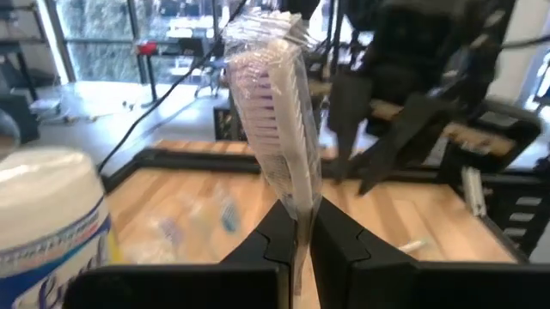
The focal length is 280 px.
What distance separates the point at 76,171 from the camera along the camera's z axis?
217mm

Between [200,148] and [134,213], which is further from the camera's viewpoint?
[200,148]

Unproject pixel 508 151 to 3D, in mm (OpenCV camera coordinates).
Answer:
(156, -4, 186)

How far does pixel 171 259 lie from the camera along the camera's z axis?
41.5 centimetres

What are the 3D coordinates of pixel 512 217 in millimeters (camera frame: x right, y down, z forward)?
(537, 138, 627)

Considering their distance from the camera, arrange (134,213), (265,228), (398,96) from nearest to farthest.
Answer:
(265,228) < (398,96) < (134,213)

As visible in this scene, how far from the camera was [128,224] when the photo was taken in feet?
1.605

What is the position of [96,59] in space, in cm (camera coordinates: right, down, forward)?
(-302.5, -163.8, 462.6)

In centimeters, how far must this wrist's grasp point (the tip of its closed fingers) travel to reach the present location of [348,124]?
11.2

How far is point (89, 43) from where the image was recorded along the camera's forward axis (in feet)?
14.882

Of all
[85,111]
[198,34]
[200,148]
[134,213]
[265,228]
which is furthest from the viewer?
[198,34]

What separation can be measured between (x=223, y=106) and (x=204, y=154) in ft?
6.479

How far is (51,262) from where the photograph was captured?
198 millimetres

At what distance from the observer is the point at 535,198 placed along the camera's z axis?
23.91 inches

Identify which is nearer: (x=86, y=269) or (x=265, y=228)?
(x=265, y=228)

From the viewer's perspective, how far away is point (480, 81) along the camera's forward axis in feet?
1.743

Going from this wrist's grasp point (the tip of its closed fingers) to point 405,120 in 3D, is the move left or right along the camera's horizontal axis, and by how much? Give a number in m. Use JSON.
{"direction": "right", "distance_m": 0.077}

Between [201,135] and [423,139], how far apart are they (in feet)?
10.200

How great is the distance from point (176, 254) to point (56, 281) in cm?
22.8

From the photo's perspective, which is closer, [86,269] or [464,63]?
[86,269]

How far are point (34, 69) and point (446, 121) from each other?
5332mm

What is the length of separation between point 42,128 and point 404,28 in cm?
432.9

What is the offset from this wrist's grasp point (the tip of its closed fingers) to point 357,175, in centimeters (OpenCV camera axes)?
(17.7, 2.4, 53.4)

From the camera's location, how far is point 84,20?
4.409m

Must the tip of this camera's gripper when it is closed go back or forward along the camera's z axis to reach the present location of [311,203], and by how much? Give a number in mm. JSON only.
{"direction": "back", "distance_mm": 22}

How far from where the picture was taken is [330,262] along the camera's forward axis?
2.76 inches

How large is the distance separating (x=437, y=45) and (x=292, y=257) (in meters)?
0.190
